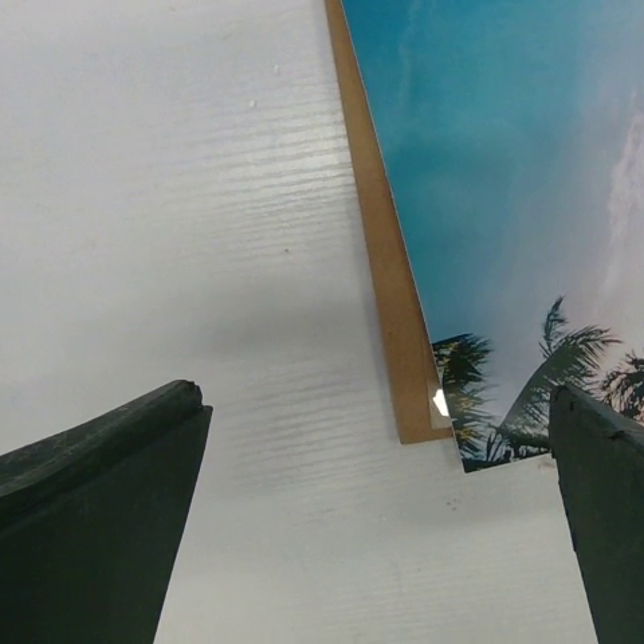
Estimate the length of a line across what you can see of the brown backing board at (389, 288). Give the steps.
Physical size ≈ 14.6 cm
Endpoints: (331, 40), (426, 440)
Size in pixels = √((426 − 331)² + (440 − 40)²) = 411 px
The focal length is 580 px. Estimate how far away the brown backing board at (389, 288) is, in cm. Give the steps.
Depth = focal length × physical size ÷ size in pixels = 580 × 14.6 ÷ 411 = 20.6 cm
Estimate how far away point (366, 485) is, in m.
0.23
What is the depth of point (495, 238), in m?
0.21
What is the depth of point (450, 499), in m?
0.23
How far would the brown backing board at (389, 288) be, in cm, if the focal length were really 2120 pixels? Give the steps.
Depth = focal length × physical size ÷ size in pixels = 2120 × 14.6 ÷ 411 = 75.3 cm
